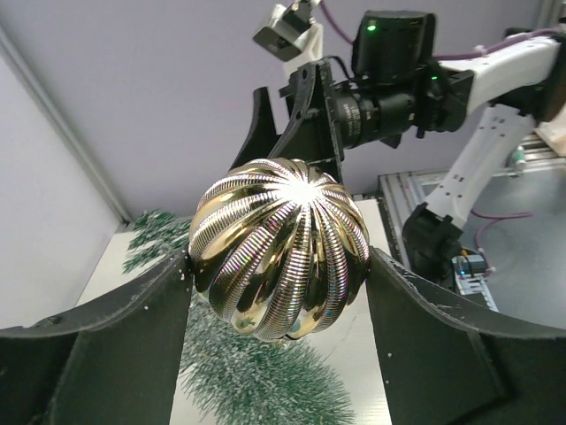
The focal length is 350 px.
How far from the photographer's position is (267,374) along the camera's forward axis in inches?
13.68

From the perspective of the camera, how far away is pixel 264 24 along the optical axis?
0.303m

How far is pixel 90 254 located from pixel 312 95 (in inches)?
31.97

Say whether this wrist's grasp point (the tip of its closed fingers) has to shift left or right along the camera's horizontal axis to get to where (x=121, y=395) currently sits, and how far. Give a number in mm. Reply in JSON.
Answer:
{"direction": "left", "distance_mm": 36}

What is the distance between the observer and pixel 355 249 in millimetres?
132

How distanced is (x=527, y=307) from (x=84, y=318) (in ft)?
2.216

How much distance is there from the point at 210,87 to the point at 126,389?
76.6 centimetres

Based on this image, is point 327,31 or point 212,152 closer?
point 327,31

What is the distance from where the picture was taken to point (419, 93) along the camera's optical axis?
357mm

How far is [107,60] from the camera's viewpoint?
2.396ft

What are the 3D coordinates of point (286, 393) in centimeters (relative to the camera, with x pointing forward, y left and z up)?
(35.8, -0.1, -18.6)

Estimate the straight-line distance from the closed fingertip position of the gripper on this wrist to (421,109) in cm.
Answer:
28.7

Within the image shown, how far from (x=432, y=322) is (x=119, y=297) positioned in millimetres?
80

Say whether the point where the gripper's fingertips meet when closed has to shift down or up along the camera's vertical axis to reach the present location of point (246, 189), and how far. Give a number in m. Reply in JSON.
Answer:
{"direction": "up", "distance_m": 0.027}

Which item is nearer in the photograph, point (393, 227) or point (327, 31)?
point (327, 31)

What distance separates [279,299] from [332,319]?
0.028 m

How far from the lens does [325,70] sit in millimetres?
267

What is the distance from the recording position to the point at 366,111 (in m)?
0.333

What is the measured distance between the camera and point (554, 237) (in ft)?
2.150

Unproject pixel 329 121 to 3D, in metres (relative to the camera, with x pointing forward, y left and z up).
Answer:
(0.276, -0.035, 0.074)

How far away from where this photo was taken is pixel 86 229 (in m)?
0.864

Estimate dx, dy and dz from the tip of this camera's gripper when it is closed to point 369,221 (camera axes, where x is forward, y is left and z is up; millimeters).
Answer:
(640, -192, 3)

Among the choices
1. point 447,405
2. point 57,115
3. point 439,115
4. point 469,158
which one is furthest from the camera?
point 57,115

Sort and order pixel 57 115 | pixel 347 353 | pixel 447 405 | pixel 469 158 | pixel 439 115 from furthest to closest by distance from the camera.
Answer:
pixel 57 115 → pixel 347 353 → pixel 469 158 → pixel 439 115 → pixel 447 405

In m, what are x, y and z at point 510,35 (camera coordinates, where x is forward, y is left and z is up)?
(0.463, -0.304, 0.243)

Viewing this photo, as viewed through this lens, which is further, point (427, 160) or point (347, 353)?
point (427, 160)

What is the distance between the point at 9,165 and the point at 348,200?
0.795m
